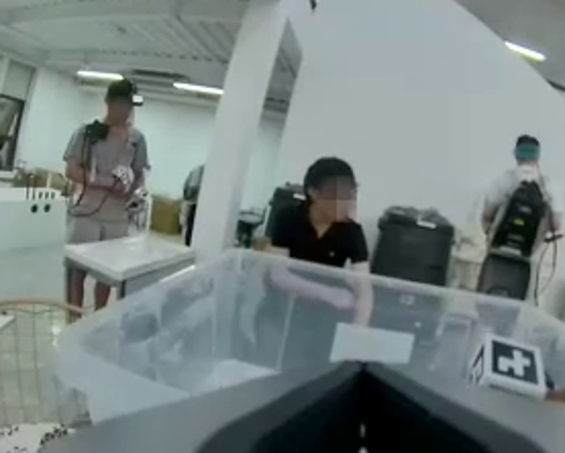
depth to the spot at (286, 154): 2.9 meters
camera range to the spot at (427, 56): 2.6 meters
proximity winner the spot at (317, 133) vs the spot at (357, 254): the spot at (357, 254)
the spot at (425, 125) depth (from camera): 2.6 meters
which farther the spot at (517, 33) vs the spot at (421, 154): the spot at (517, 33)
